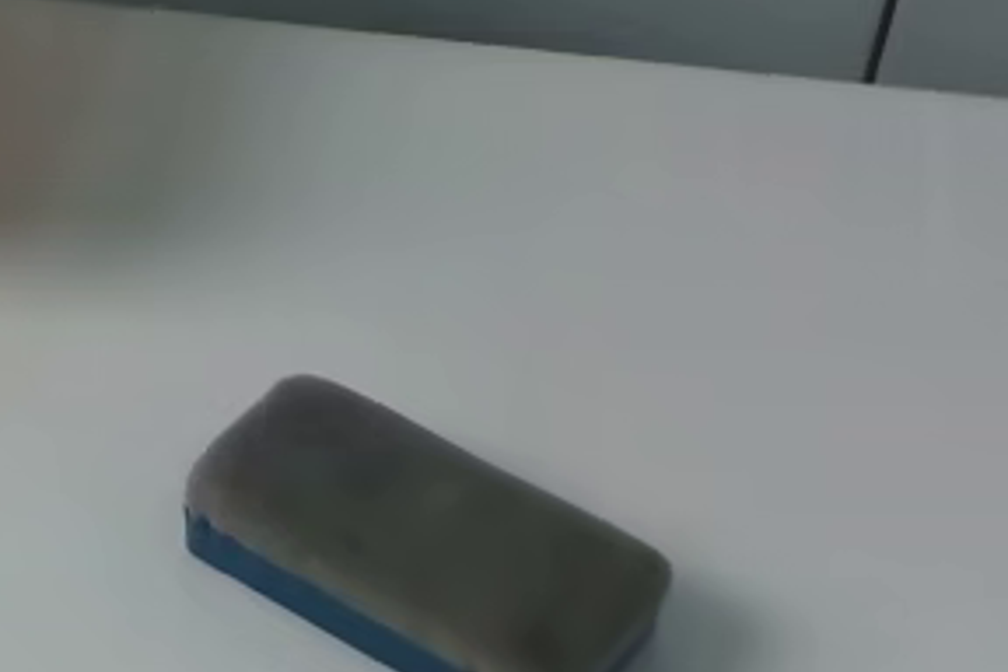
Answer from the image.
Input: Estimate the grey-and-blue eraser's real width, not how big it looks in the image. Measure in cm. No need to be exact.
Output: Just about 5 centimeters.
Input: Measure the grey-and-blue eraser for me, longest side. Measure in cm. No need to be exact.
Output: close to 11 centimeters
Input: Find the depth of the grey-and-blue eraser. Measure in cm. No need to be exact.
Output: It's 48 centimeters away.
